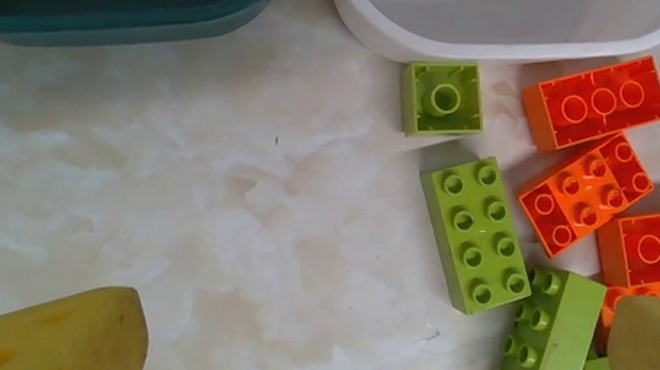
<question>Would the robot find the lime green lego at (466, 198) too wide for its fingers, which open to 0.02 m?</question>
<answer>Yes</answer>
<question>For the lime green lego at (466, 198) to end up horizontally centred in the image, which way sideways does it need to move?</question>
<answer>Left</answer>
